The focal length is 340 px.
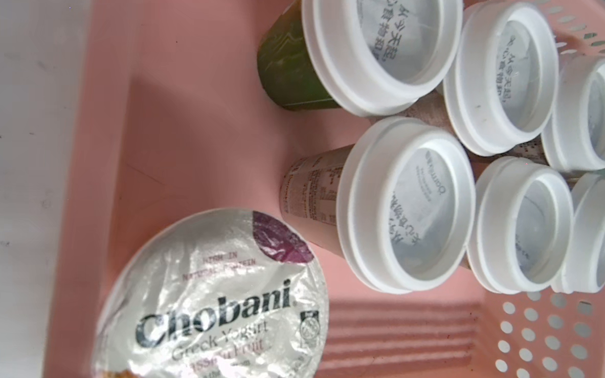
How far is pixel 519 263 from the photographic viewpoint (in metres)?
0.200

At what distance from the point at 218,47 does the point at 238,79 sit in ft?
0.059

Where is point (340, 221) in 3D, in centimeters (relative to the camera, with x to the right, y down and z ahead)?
(1.4, 1.3, 14.2)

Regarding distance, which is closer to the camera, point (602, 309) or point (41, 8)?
point (41, 8)

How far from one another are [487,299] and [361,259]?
23.9 cm

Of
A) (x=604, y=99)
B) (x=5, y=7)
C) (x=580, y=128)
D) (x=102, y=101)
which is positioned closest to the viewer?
(x=102, y=101)

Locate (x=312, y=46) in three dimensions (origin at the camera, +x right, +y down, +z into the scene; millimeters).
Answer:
(2, -50, 133)

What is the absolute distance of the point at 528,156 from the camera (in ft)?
0.766

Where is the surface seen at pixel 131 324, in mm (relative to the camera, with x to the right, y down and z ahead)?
(-57, 42, 105)

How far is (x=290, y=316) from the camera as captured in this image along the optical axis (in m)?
0.144

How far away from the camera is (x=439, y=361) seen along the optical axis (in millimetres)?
297

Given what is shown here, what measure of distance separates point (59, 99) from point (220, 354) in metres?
0.124

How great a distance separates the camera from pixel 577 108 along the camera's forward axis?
224mm

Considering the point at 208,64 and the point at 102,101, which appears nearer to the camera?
the point at 102,101

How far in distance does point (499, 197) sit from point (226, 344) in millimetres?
150

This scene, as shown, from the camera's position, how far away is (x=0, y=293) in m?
0.128

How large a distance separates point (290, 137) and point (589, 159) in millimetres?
177

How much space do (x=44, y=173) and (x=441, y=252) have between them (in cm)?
17.9

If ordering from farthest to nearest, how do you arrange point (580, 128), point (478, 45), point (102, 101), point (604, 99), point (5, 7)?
point (604, 99) > point (580, 128) > point (478, 45) > point (5, 7) > point (102, 101)

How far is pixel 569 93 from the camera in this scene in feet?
0.746

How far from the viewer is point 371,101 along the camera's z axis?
0.475 feet

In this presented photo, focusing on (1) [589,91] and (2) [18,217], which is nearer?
(2) [18,217]

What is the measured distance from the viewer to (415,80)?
15.0cm
